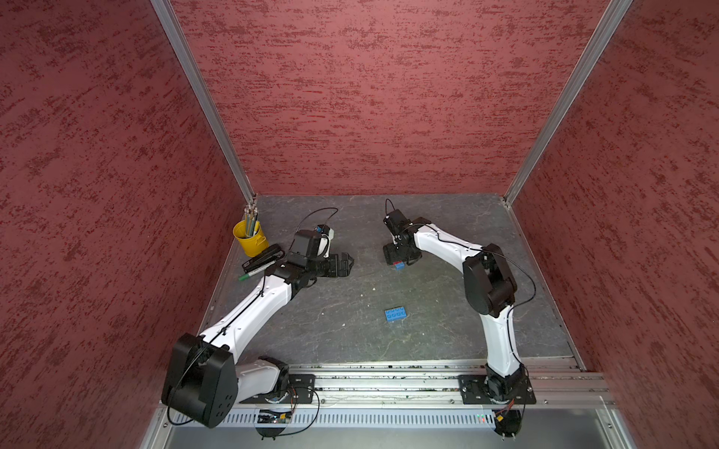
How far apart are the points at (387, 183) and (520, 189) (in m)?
0.59
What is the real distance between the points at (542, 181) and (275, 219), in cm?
108.3
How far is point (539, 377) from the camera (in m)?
0.79
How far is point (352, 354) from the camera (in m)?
0.82
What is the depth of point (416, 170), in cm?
114.5
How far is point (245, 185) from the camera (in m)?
1.19
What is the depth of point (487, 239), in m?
1.10
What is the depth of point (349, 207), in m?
1.19
